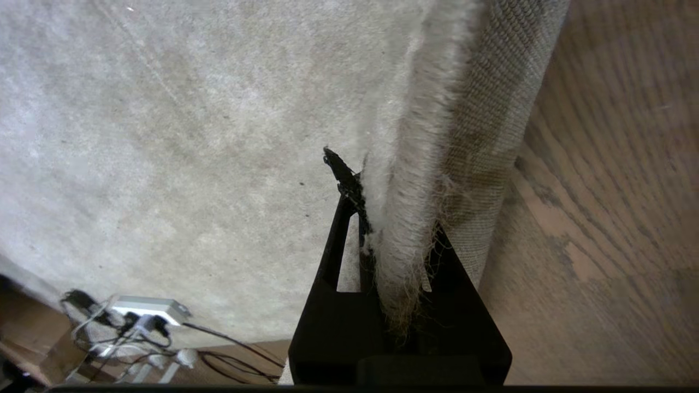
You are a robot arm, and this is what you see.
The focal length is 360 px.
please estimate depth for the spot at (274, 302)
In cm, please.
61.0 cm
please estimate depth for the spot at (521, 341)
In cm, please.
39.7 cm
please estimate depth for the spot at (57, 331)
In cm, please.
107.4 cm
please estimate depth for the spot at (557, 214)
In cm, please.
27.7 cm
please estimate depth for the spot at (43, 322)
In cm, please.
106.9 cm
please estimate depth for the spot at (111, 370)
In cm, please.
142.9 cm
